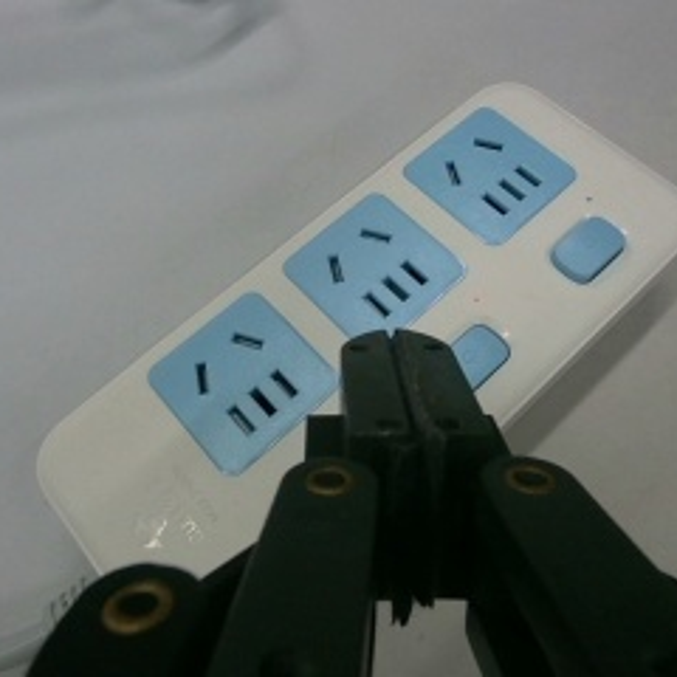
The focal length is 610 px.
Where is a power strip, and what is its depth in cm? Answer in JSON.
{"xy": [514, 229], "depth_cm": 15.6}
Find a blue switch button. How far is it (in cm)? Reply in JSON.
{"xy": [588, 246], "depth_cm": 15.1}
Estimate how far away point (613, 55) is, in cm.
21.8
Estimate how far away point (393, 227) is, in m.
0.159
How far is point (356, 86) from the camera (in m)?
0.219
